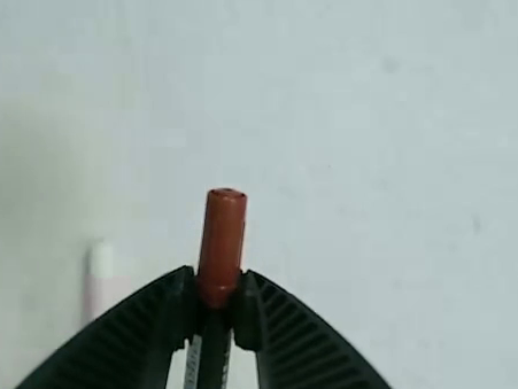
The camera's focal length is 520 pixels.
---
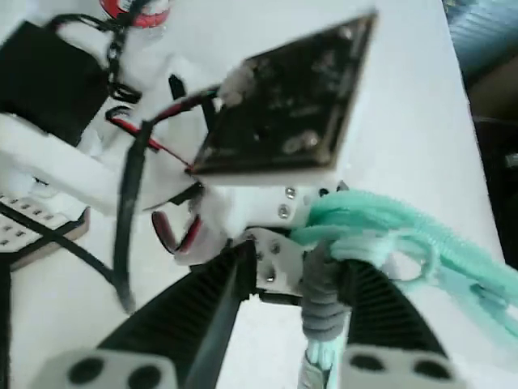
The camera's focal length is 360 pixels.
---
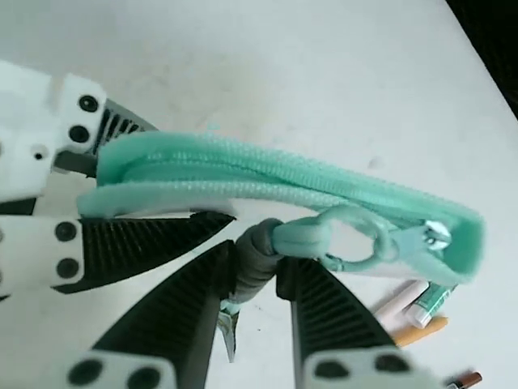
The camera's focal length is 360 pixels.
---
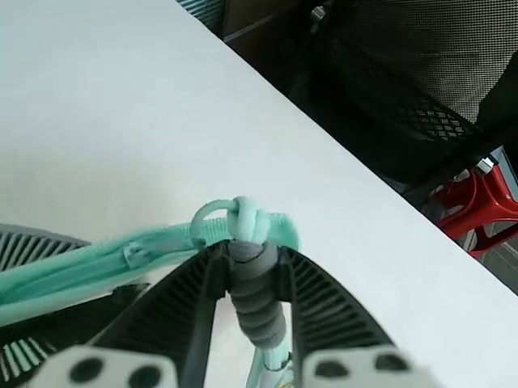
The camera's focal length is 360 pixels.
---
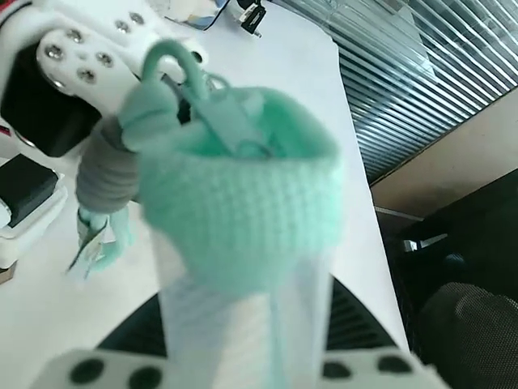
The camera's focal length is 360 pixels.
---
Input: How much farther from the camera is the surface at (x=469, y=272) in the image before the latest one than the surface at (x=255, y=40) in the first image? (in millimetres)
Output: 240 millimeters
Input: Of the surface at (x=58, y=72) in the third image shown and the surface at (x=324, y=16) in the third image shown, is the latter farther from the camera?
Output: Yes
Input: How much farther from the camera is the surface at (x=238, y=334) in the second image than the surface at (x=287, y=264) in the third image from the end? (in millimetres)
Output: 197 millimeters
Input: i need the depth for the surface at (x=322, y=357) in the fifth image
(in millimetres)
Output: 80 millimeters
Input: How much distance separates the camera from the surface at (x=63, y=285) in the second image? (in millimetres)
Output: 277 millimeters
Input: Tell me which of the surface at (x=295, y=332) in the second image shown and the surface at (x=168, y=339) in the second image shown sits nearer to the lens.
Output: The surface at (x=168, y=339) in the second image shown
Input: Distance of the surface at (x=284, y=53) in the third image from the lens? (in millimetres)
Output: 333 millimeters
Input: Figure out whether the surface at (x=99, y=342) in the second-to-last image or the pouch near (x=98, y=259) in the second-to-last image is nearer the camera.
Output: The surface at (x=99, y=342) in the second-to-last image
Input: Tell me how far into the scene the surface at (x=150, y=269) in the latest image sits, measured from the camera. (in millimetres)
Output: 334 millimeters
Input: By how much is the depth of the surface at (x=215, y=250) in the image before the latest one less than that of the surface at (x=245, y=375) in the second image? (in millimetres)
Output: 187 millimeters
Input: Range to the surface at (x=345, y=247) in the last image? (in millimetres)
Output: 480 millimeters
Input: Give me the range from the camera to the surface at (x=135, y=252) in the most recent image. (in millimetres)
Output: 329 millimeters
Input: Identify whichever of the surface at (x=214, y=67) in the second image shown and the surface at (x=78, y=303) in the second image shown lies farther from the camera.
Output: The surface at (x=214, y=67) in the second image shown
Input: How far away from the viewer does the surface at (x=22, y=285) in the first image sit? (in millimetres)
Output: 229 millimeters
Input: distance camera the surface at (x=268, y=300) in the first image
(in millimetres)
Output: 119 millimeters
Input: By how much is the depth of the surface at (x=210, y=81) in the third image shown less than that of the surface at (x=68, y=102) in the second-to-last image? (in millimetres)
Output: 80 millimeters
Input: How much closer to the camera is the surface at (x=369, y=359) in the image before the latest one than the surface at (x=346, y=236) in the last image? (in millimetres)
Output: 410 millimeters
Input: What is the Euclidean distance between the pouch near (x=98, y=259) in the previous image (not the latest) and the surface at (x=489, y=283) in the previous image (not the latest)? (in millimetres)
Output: 518 millimeters
